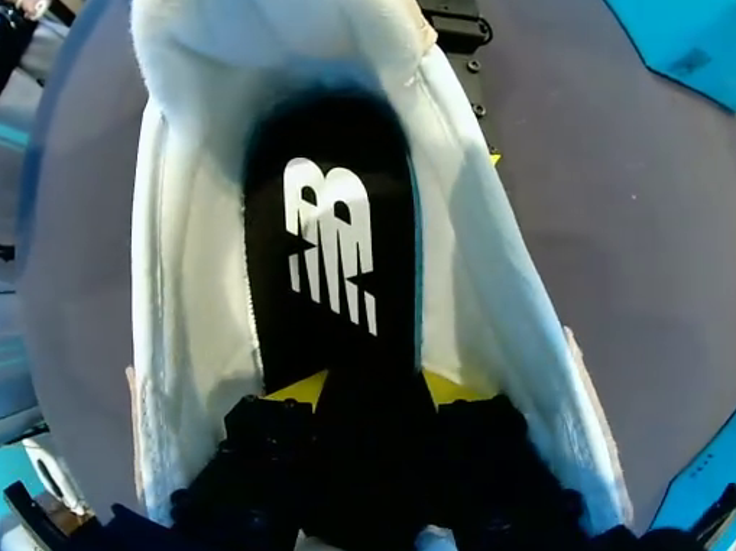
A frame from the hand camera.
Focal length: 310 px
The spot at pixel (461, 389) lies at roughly 9.1 cm from the camera.
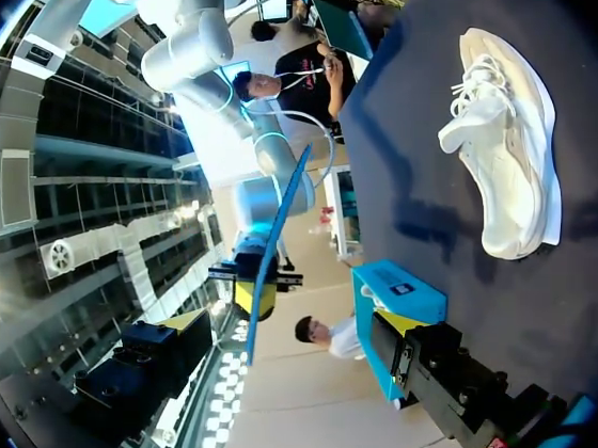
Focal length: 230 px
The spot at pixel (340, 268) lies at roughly 282.2 cm from the camera.
